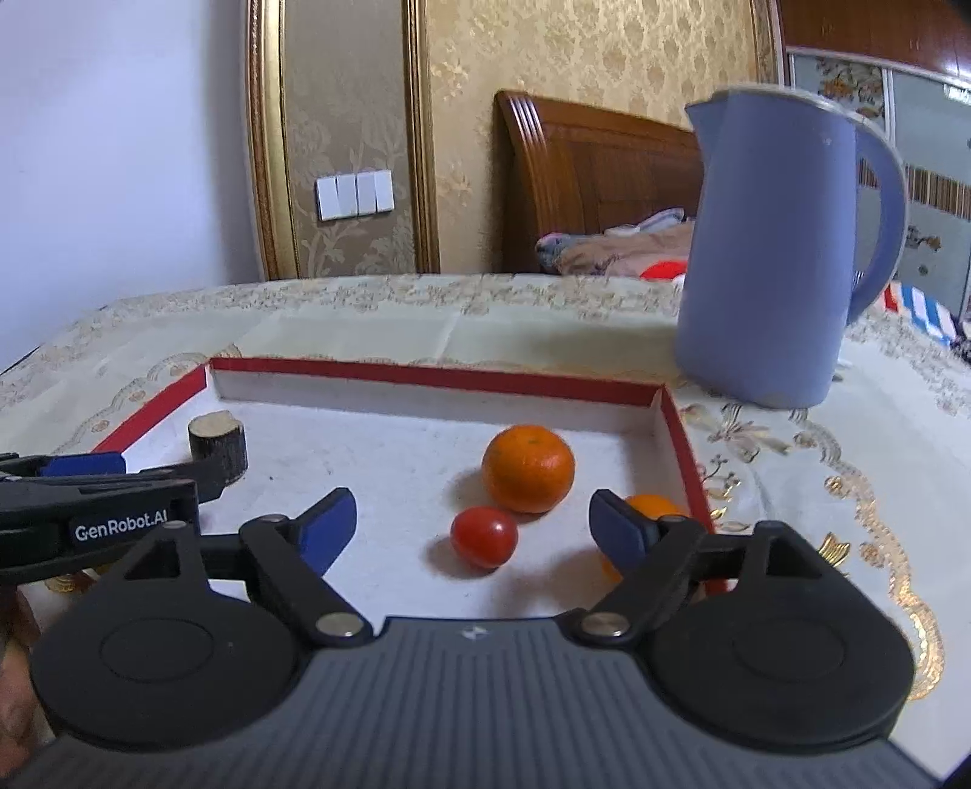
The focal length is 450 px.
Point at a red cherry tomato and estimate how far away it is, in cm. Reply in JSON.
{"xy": [483, 535], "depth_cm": 17.1}
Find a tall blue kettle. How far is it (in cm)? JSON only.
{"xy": [770, 300], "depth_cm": 26.0}
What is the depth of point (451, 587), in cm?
17.1
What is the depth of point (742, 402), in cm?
28.9
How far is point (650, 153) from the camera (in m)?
1.329
